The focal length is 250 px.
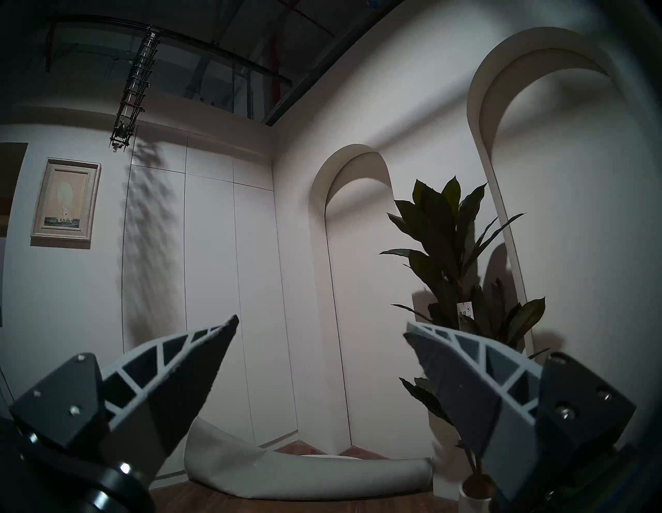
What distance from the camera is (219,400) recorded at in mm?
1658

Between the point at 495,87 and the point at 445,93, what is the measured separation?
30.0 cm

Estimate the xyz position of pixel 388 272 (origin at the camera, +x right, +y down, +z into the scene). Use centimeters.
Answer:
(41.9, 11.6, 164.4)

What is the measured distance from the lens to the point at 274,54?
11.291 ft

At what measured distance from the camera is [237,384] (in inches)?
69.55

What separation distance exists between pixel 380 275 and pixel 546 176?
42.12 inches

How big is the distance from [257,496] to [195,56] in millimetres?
5127

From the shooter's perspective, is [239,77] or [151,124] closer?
[151,124]

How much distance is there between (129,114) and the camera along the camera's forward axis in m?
1.167

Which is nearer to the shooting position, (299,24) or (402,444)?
(402,444)

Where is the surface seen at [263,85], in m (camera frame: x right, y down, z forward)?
(-0.913, -2.520, 3.491)

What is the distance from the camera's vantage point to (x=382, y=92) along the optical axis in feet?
5.030

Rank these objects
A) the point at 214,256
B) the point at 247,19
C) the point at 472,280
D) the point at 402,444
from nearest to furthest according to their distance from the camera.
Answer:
the point at 472,280 → the point at 402,444 → the point at 214,256 → the point at 247,19

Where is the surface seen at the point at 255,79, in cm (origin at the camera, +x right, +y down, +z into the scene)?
(-112.5, -280.7, 372.7)

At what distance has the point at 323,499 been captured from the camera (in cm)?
114.6

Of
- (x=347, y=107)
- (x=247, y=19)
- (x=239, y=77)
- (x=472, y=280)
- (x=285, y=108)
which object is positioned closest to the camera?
(x=472, y=280)

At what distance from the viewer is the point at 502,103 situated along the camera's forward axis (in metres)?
1.140

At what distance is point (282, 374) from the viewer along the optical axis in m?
2.015

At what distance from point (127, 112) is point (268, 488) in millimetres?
2244

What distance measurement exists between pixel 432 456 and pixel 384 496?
0.344 metres

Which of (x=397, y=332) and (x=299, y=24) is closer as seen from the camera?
(x=397, y=332)

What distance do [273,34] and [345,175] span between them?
295.2 centimetres

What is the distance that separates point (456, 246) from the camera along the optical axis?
95.2 cm
